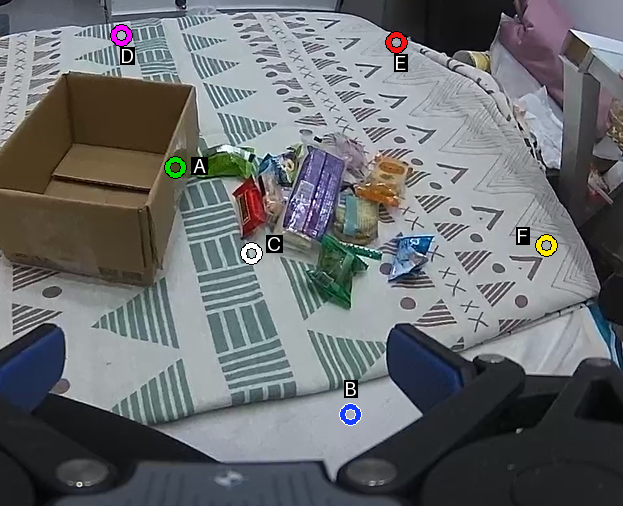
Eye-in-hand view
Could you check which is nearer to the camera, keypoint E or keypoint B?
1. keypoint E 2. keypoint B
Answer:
2.
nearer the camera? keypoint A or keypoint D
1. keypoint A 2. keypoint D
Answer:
1.
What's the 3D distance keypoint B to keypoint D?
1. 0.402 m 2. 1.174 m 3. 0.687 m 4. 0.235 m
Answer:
3.
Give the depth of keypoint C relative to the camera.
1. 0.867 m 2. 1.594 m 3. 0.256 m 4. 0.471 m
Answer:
4.
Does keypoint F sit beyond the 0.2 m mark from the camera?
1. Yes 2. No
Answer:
1.
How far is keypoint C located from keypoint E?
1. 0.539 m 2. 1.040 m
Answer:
1.
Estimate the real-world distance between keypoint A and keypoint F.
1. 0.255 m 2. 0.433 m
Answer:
2.
